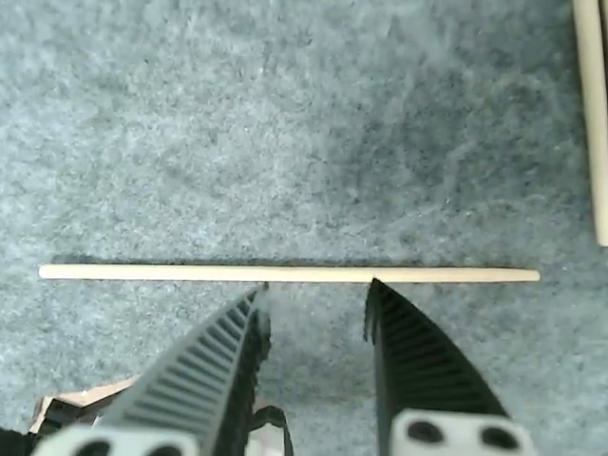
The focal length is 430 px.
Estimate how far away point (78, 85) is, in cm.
13.7
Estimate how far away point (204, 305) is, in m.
0.183
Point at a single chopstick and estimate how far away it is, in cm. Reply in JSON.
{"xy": [286, 273], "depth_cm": 17.2}
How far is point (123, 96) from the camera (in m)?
0.139
